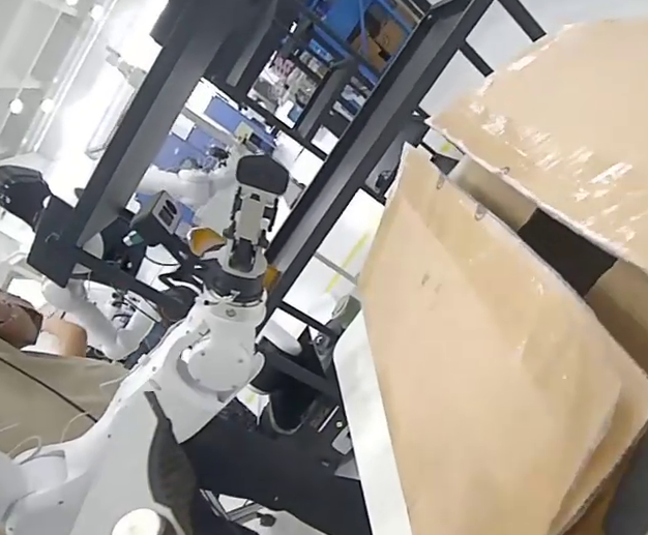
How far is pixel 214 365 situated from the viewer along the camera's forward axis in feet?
2.121

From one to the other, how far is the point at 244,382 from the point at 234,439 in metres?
0.476

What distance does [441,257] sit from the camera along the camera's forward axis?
0.272 metres

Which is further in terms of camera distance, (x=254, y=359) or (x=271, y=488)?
(x=271, y=488)

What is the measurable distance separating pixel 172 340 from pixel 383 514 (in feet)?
1.114

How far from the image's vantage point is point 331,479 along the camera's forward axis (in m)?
1.172

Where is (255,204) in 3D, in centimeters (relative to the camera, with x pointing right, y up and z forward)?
(-7.9, 6.1, 60.8)

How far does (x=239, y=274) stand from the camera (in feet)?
1.968

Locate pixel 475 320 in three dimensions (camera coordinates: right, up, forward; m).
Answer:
(0.064, -0.026, 0.215)

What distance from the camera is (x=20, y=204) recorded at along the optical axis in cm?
185.4

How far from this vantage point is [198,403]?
2.152 ft

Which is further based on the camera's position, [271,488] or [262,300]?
[271,488]

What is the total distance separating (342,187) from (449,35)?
0.329m

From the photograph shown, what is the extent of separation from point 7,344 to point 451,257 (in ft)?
3.215

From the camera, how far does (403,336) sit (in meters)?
0.281

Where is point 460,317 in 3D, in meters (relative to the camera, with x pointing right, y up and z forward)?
(0.061, -0.026, 0.230)

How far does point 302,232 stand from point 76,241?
0.371 meters

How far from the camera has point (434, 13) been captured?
1105mm

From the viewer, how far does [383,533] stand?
0.459m

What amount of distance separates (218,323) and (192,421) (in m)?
0.143
